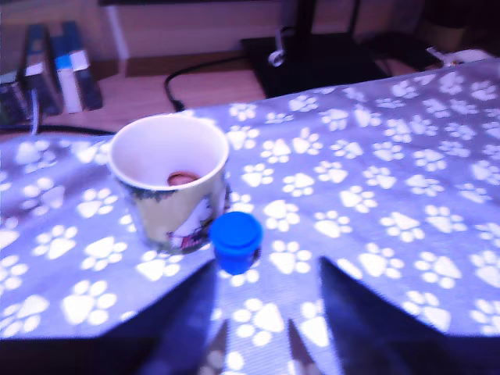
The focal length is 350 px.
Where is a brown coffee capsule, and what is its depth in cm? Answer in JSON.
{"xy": [180, 177], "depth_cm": 30.1}
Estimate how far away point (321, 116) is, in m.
0.395
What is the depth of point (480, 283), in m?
0.271
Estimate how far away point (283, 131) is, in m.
0.381
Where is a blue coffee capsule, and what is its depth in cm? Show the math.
Location: (235, 232)
Edges: (230, 213), (247, 269)
Span in the image = sqrt((247 - 230)^2 + (269 - 213)^2) = 59 px
Real span: about 4.5 cm
Distance = focal length * real span / span in the image = 350 * 4.5 / 59 = 26.7 cm
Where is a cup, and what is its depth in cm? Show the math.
Location: (160, 148)
Edges: (167, 115), (170, 252)
Span in the image = sqrt((170 - 167)^2 + (252 - 115)^2) = 137 px
Real span: about 10.7 cm
Distance = focal length * real span / span in the image = 350 * 10.7 / 137 = 27.3 cm
